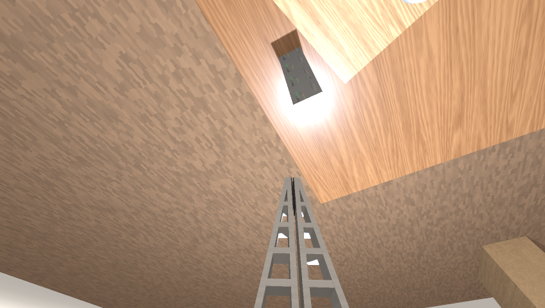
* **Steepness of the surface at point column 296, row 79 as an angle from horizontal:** 73°
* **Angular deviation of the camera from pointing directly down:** 35°
